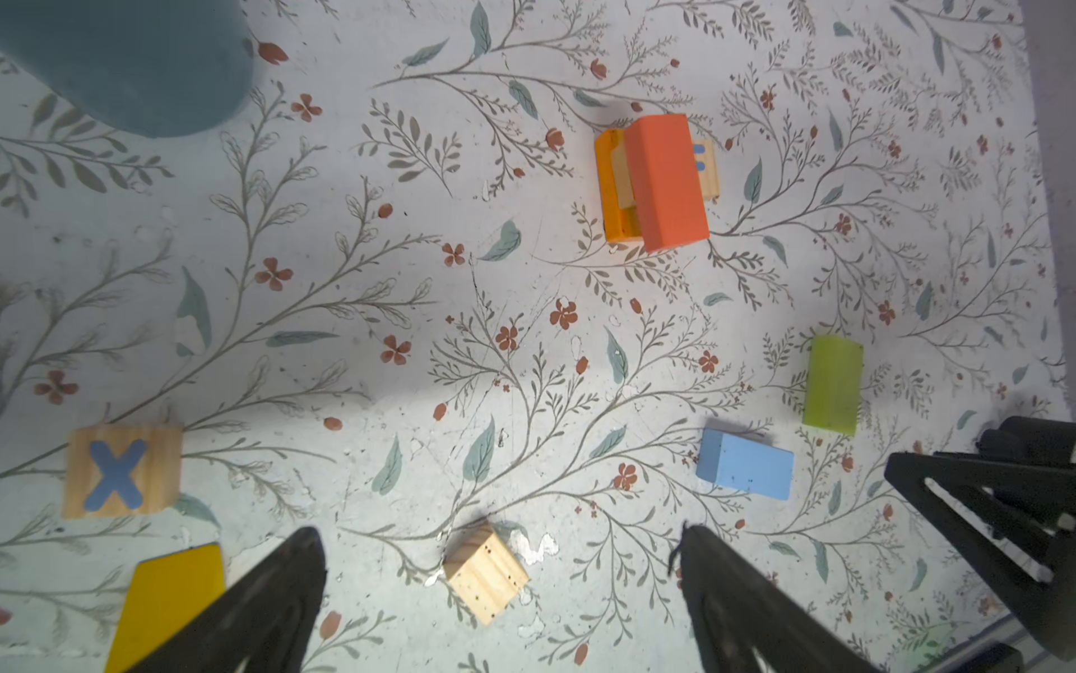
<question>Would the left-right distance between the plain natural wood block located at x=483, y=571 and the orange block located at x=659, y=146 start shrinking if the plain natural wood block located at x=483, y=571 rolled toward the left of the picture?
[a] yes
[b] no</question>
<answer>b</answer>
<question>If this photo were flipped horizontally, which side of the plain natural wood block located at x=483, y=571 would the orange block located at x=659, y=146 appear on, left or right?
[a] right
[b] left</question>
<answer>b</answer>
